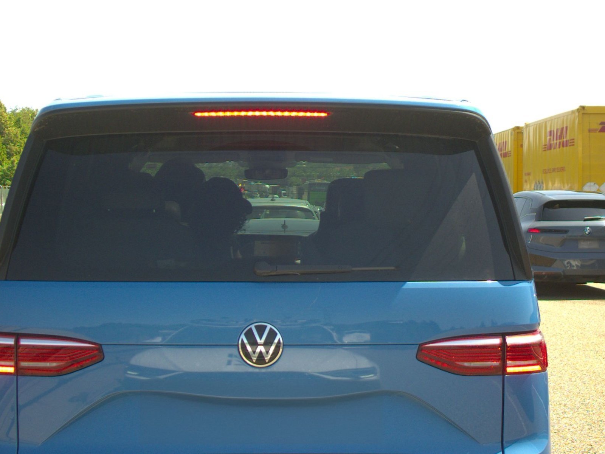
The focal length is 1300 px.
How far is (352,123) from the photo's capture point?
377 cm

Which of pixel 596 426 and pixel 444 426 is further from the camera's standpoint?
pixel 596 426

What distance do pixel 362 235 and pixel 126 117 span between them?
0.79m

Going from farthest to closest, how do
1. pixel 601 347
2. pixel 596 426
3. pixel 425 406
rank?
pixel 601 347
pixel 596 426
pixel 425 406

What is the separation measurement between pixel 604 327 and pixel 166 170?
1268 cm

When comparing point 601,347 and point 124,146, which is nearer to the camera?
point 124,146

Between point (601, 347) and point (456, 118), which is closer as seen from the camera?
point (456, 118)

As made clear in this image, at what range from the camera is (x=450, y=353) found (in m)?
3.76

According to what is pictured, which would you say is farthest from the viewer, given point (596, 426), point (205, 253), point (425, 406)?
point (596, 426)

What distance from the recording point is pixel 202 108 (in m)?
4.47

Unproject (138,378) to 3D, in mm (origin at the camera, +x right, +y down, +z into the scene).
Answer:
(-475, 434, 3750)

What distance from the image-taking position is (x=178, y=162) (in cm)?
391

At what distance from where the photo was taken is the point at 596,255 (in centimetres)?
1978

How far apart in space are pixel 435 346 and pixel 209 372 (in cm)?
66

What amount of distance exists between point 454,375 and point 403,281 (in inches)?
13.0

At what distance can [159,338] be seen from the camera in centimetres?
375

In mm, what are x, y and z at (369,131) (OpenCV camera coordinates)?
(194, -275, 3768)

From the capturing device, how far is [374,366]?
3.75 m

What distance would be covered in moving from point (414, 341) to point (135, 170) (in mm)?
968

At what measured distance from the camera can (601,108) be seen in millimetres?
34318

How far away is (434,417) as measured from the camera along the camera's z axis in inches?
149

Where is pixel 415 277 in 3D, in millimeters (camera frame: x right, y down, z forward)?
(344, 152, 3945)

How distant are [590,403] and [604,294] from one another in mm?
11406
